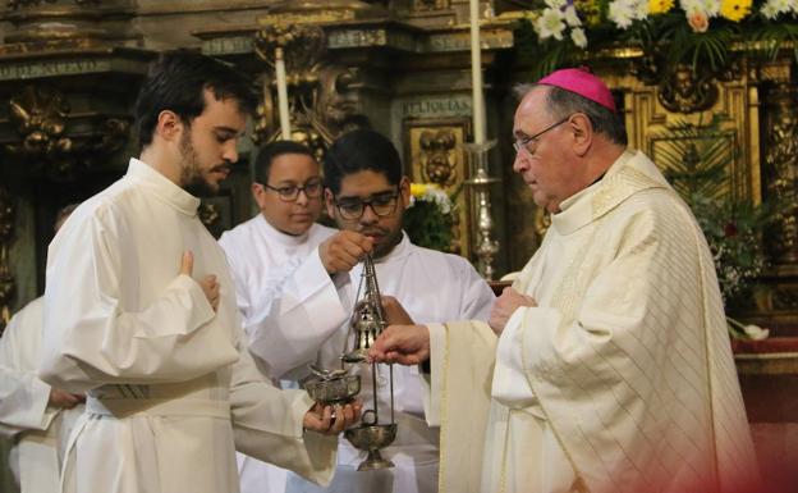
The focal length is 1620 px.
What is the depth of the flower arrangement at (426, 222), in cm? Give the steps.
Endpoints: (429, 183), (430, 248)
Actual size ≈ 26.7 cm
Apparent size = √((430 − 429)² + (248 − 183)²) = 65 px
Distance = focal length × actual size ÷ apparent size = 1620 × 26.7 ÷ 65 = 665.4 cm
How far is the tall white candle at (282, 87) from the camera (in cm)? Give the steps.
Endpoints: (278, 46), (286, 140)
Actual size ≈ 35.1 cm
Apparent size = √((286 − 278)² + (140 − 46)²) = 94 px
Distance = focal length × actual size ÷ apparent size = 1620 × 35.1 ÷ 94 = 604.9 cm
